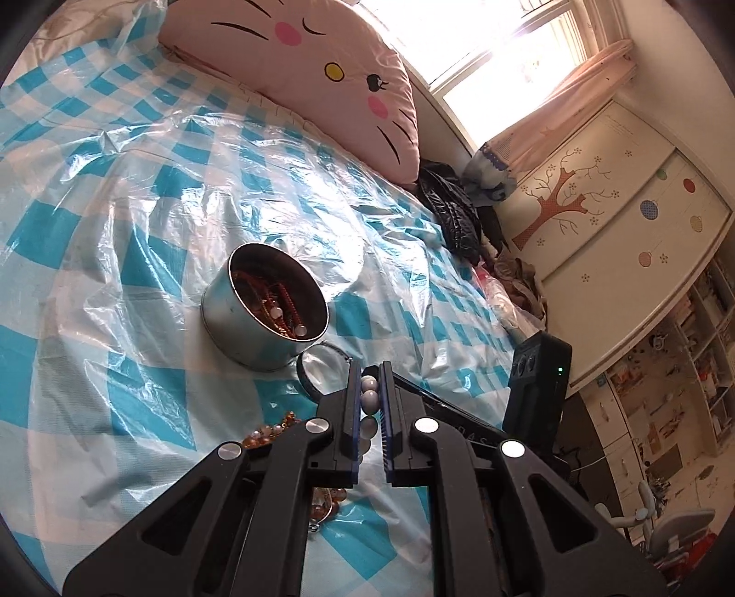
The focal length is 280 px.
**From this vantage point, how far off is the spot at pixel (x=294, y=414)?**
That's 19.7 cm.

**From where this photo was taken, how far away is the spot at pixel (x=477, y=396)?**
Roughly 38.3 cm.

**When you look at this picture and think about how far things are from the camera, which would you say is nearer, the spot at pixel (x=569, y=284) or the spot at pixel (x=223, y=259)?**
the spot at pixel (x=223, y=259)

